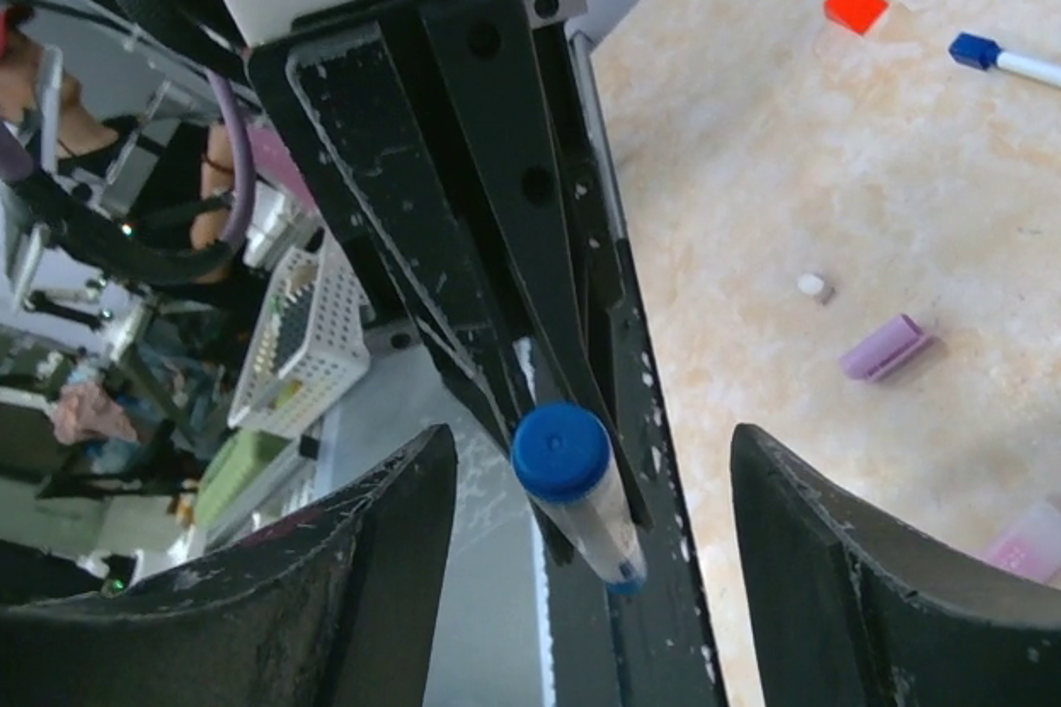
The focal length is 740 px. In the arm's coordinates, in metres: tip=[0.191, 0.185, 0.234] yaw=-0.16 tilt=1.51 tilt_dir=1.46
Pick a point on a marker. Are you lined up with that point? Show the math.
Marker: at (978, 51)
Going straight down, the gripper lands at: (1013, 635)
Gap right in the image: about 0.077 m (measured parallel to the ground, though from here the point appears left of the landing spot)
Gap up in the image: about 0.284 m
Image right, in the arm's axes = (cos(yaw), sin(yaw)) = (cos(-0.16), sin(-0.16)) = (0.987, -0.159)
Image up, in the arm's axes = (-sin(yaw), cos(yaw)) = (0.159, 0.987)
Move = gap right * image right + gap up * image up = 0.077 * (0.987, -0.159) + 0.284 * (0.159, 0.987) = (0.121, 0.268) m
Goal = tip + move = (0.191, 0.185) + (0.121, 0.268) = (0.312, 0.453) m
Length of the move = sqrt(0.121^2 + 0.268^2) = 0.294 m
Lined up (within 0.02 m)? 0.294 >= 0.02, so no
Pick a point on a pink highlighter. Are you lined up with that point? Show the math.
Pink highlighter: at (1038, 544)
Going straight down, the gripper lands at: (1013, 635)
Gap right in the image: about 0.019 m
Gap up in the image: about 0.030 m
Image right, in the arm's axes = (cos(yaw), sin(yaw)) = (cos(-0.16), sin(-0.16)) = (0.987, -0.159)
Image up, in the arm's axes = (-sin(yaw), cos(yaw)) = (0.159, 0.987)
Move = gap right * image right + gap up * image up = 0.019 * (0.987, -0.159) + 0.030 * (0.159, 0.987) = (0.024, 0.027) m
Goal = tip + move = (0.191, 0.185) + (0.024, 0.027) = (0.215, 0.212) m
Length of the move = sqrt(0.024^2 + 0.027^2) = 0.036 m
Lined up (within 0.02 m)? 0.036 >= 0.02, so no
